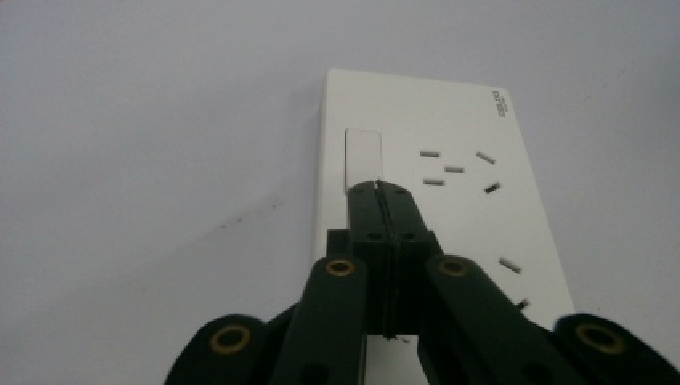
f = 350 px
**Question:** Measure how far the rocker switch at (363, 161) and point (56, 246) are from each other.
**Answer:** Approximately 114 millimetres.

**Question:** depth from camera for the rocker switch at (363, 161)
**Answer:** Approximately 129 millimetres.

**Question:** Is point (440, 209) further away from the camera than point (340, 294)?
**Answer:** Yes.

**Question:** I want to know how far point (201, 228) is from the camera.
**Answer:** Approximately 134 millimetres.

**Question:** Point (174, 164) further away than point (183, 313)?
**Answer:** Yes.

